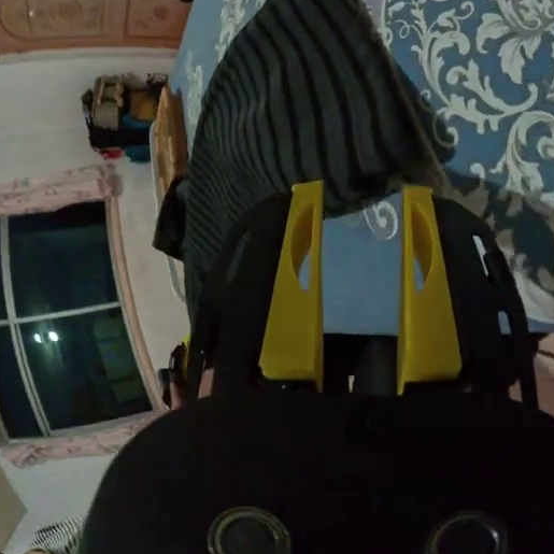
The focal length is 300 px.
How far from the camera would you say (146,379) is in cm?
361.4

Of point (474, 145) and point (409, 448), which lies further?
point (474, 145)

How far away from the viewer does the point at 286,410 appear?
57 mm

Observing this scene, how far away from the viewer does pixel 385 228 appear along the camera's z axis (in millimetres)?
232

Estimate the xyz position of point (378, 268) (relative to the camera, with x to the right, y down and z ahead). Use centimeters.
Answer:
(8.7, -0.6, 25.4)

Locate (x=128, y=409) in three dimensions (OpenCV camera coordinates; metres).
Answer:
(-1.949, 1.740, 3.655)

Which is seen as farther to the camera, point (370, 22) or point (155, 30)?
point (155, 30)

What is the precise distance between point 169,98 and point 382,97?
108.5 cm

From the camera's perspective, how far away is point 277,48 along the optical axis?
0.291 m

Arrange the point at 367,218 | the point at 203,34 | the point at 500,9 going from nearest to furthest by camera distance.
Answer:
the point at 500,9
the point at 367,218
the point at 203,34

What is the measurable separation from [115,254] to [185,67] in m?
3.075

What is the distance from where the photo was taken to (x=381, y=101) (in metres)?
0.192

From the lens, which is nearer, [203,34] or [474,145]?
[474,145]

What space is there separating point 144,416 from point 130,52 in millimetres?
3994

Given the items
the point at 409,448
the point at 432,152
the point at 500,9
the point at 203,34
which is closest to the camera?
the point at 409,448

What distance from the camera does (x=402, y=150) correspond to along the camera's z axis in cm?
19.1

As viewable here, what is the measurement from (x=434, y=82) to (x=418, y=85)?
0.014m

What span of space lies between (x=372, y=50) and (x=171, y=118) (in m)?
1.015

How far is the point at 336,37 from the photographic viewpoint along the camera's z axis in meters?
0.213

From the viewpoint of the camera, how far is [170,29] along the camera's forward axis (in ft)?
7.530

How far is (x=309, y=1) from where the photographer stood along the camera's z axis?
22.3 cm

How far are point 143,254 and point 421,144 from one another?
375.0 centimetres

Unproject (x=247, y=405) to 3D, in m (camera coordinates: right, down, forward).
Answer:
(-0.007, 0.025, 0.060)
